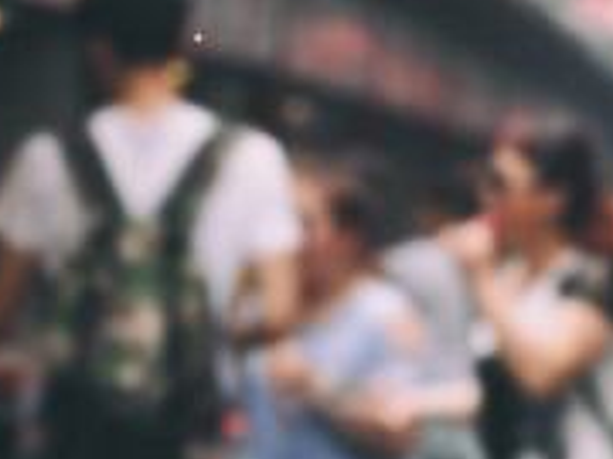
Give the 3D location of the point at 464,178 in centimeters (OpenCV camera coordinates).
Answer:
(58, -19, 1496)

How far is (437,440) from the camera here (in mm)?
11848

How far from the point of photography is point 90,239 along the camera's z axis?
9.21 metres

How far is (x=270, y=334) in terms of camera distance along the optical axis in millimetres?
9262

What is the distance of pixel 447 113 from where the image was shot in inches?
1257

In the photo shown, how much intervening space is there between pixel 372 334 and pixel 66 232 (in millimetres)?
1146

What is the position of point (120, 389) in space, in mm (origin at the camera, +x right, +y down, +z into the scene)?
(-411, 356, 9189)

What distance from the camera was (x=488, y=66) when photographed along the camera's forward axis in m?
35.6

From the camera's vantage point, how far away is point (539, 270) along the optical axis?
9333 millimetres

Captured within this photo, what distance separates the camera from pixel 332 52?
2388 centimetres

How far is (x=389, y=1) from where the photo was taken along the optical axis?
26.6 meters

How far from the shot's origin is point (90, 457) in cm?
913

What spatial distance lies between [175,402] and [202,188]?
0.48 metres

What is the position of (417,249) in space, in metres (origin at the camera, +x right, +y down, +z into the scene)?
(0.40, 0.07, 14.66)
